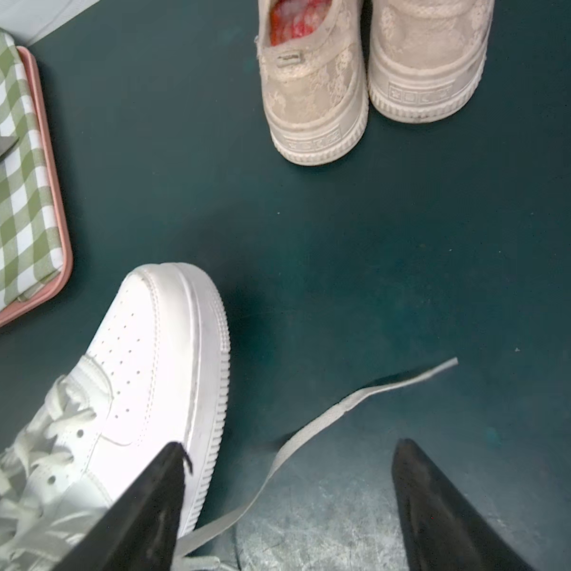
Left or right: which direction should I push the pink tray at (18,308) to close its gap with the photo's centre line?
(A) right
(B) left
A
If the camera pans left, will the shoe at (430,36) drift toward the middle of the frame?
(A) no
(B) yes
A
